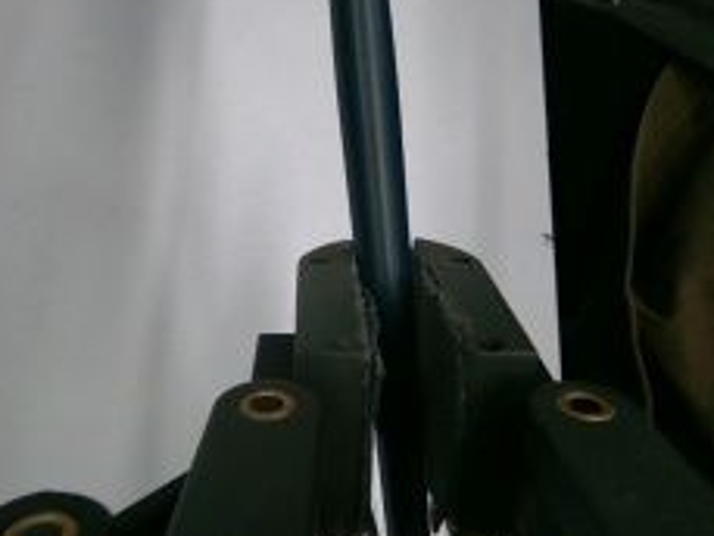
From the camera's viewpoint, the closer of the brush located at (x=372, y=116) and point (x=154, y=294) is the brush located at (x=372, y=116).
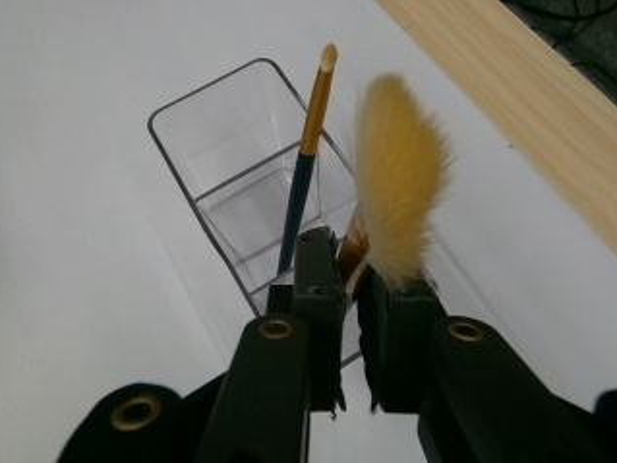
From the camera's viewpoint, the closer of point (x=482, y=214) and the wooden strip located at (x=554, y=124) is point (x=482, y=214).
